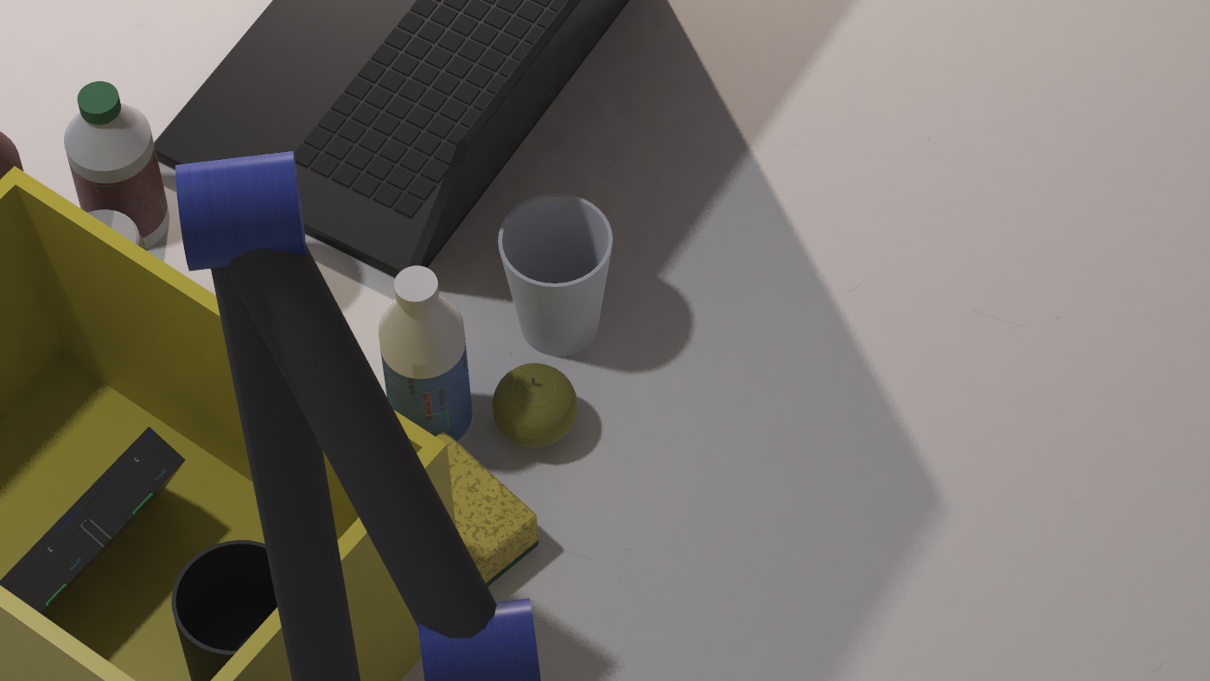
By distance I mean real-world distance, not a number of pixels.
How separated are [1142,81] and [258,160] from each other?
1.109 metres

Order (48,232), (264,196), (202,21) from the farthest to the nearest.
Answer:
(202,21)
(48,232)
(264,196)

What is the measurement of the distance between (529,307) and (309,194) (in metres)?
0.231

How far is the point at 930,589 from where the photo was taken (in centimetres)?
222.4

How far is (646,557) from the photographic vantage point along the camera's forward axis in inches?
88.28

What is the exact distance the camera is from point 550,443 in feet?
7.459

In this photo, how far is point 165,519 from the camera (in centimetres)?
226.2

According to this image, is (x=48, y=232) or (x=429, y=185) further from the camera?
(x=429, y=185)

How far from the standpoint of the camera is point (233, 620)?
2.212 m

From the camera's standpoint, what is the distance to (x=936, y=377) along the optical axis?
2.323 m

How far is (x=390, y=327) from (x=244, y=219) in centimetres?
65.7

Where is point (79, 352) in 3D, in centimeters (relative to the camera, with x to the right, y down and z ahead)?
(-38.6, 0.9, 231.3)

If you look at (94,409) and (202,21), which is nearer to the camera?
(94,409)

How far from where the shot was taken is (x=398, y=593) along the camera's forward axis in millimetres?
2102

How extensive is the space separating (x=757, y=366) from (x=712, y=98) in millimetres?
252

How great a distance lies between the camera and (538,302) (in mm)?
2267

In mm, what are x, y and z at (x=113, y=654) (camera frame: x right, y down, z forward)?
(-344, 220, 2203)

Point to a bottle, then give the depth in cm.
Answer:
(426, 357), 218.1 cm
